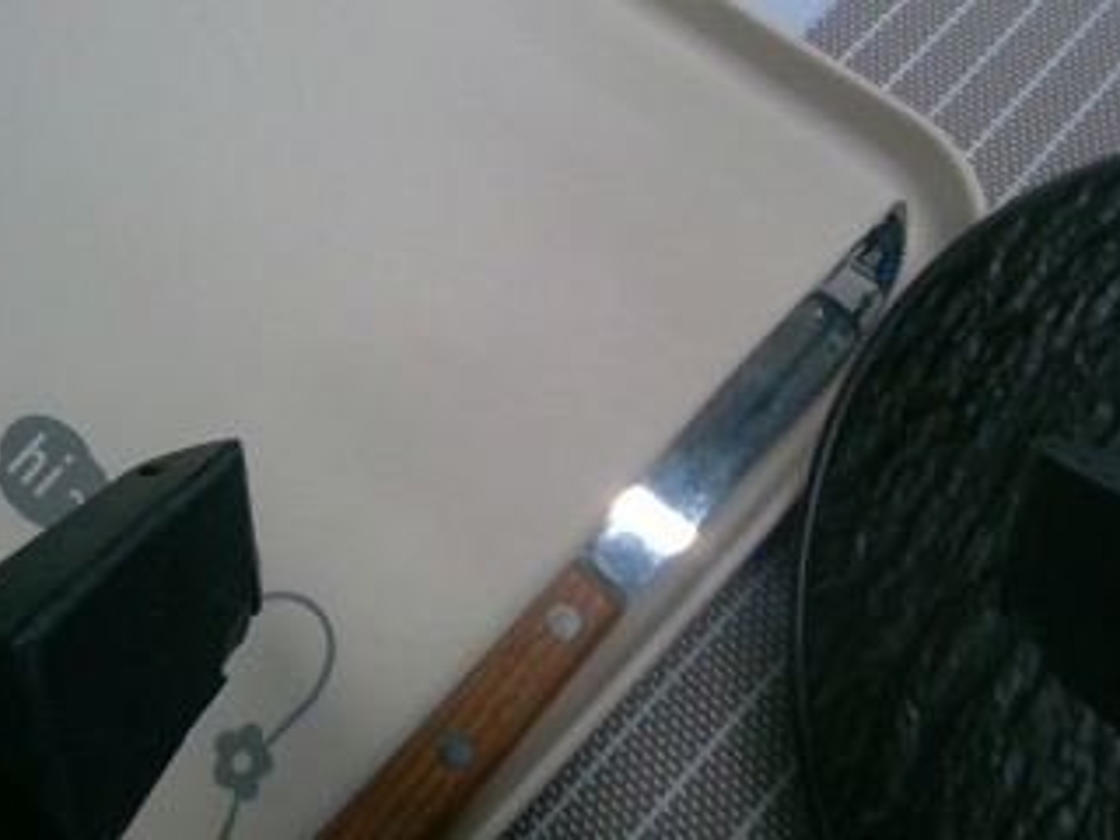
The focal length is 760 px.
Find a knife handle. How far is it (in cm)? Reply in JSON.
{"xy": [411, 803], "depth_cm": 12.3}
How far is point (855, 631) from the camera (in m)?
0.12
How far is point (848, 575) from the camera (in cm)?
12.5
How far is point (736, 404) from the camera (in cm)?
15.2
